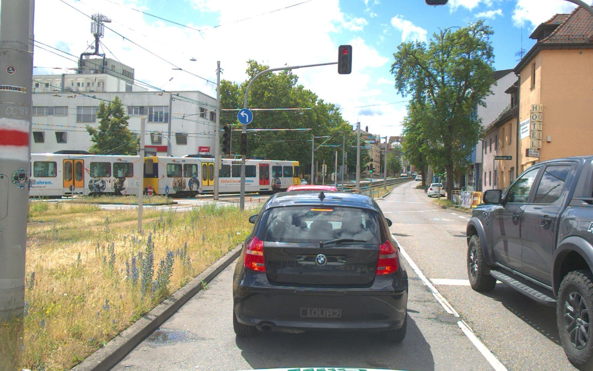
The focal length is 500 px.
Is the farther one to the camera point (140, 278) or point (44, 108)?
point (44, 108)

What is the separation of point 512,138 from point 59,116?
63708 millimetres

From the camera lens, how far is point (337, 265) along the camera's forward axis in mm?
4352

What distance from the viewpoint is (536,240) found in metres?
5.57

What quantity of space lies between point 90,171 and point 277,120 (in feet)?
122

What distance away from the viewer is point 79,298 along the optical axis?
17.4ft

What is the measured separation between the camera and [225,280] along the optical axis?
7987 mm

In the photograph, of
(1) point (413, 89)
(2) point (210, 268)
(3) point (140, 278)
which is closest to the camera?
(3) point (140, 278)

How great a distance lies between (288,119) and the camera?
72.9m

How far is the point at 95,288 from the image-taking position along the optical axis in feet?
21.0

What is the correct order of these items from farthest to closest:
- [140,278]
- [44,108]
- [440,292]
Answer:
[44,108] → [440,292] → [140,278]

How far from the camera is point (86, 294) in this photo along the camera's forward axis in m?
5.72

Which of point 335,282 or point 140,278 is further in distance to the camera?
point 140,278

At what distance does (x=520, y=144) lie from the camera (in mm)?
30973

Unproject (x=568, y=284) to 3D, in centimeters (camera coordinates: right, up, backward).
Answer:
(266, -92, -487)

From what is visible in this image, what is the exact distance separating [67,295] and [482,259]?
553 centimetres

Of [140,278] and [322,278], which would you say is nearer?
[322,278]

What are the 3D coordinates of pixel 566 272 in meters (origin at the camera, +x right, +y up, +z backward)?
(2.59, -0.79, -4.79)

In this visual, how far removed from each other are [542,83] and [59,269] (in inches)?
1024

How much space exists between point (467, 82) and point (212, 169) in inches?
907

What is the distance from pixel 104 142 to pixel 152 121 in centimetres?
1055

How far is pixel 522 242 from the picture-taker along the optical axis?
605cm

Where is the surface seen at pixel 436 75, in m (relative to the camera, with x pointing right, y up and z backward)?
(11.57, 8.66, -41.39)
